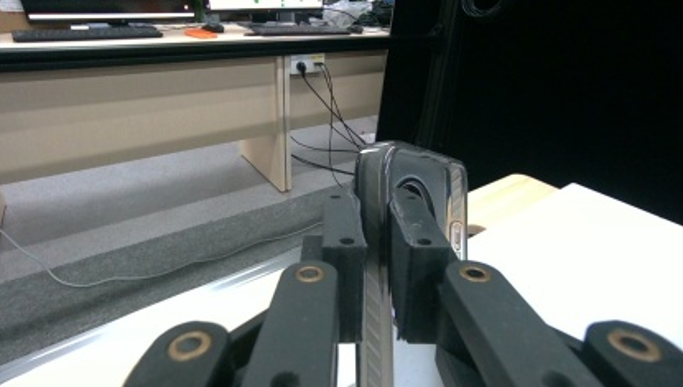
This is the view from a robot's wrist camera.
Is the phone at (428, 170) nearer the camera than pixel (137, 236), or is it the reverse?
The phone at (428, 170).
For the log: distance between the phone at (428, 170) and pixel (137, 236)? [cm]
About 165.7 cm.
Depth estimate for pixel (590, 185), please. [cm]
About 112.7 cm.
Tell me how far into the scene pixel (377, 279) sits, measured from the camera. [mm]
About 97 mm.
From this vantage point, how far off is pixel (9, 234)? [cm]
About 147.6 cm.
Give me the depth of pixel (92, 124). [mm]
About 1252 mm.
